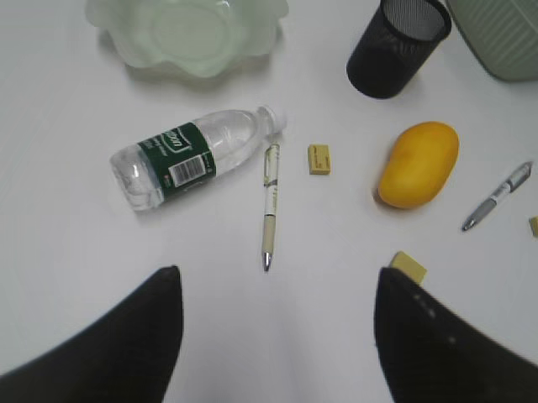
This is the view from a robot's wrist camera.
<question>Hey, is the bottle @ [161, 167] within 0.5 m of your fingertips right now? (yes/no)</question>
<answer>yes</answer>
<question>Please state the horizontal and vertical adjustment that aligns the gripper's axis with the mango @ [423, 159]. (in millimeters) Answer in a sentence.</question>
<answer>The alignment correction needed for the mango @ [423, 159] in the gripper's own frame is 149 mm right and 50 mm down.</answer>
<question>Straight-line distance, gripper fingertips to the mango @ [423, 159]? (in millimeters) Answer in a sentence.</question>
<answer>The Euclidean distance from the gripper fingertips to the mango @ [423, 159] is 334 mm.</answer>
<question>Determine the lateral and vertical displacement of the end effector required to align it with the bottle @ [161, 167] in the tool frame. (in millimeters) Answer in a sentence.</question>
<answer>The in-plane displacement from the gripper axis to the bottle @ [161, 167] amounts to 96 mm left and 40 mm down.</answer>
